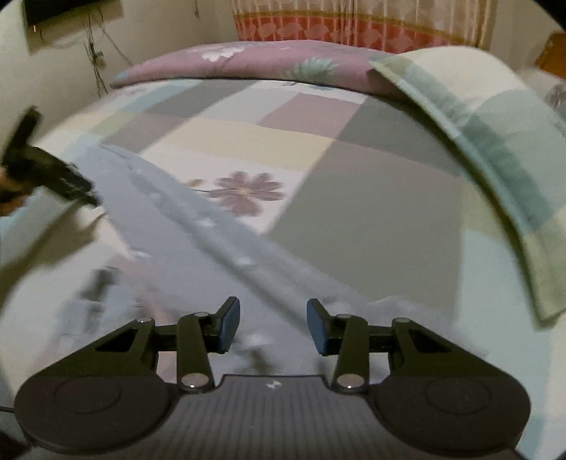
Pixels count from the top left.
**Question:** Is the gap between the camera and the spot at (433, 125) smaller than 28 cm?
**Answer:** nope

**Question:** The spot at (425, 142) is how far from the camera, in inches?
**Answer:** roughly 17.3 in

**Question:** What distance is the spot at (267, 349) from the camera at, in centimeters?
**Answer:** roughly 21.9 cm

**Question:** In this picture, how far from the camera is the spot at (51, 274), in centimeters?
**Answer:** roughly 28.9 cm

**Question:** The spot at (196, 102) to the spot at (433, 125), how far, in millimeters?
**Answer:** roughly 626 mm

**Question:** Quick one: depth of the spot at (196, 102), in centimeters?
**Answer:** roughly 64.3 cm

